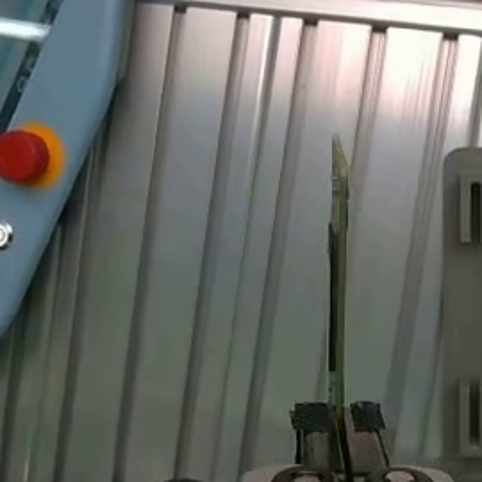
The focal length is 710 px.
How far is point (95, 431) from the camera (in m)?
0.44
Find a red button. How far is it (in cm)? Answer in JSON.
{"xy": [20, 154], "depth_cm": 37.9}
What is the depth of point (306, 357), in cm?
40.8
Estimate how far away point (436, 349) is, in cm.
39.2
